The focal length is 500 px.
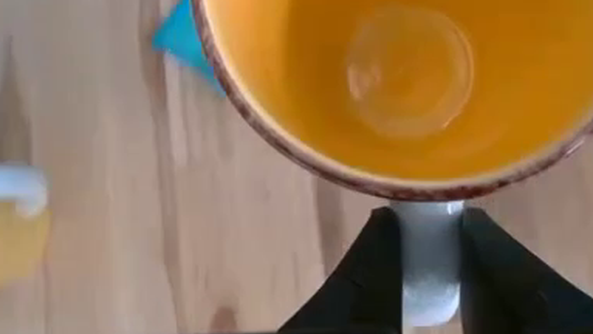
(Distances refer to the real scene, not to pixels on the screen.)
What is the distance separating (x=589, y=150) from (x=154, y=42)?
0.927 feet

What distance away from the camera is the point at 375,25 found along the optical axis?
4.62 inches

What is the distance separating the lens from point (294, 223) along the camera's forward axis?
1.039ft

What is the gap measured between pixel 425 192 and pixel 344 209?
0.790 ft

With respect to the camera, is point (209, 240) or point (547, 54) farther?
point (209, 240)

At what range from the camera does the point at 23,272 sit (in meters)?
0.349

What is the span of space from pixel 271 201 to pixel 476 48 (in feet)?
0.733

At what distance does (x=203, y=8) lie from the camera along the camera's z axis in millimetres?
78

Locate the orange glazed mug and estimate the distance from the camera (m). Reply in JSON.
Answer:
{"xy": [561, 23], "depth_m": 0.086}

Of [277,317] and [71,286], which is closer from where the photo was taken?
[277,317]

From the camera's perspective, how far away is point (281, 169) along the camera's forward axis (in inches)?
12.61

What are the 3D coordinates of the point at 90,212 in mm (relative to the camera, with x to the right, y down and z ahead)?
(-128, 29, 348)

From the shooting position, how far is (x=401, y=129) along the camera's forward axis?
0.382 ft

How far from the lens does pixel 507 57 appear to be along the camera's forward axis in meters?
0.101

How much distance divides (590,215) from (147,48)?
29.7cm

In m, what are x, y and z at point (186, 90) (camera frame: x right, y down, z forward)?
(-0.068, -0.049, 0.336)

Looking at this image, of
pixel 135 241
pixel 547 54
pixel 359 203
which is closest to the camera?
pixel 547 54

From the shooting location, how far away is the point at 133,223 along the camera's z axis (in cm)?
34.1
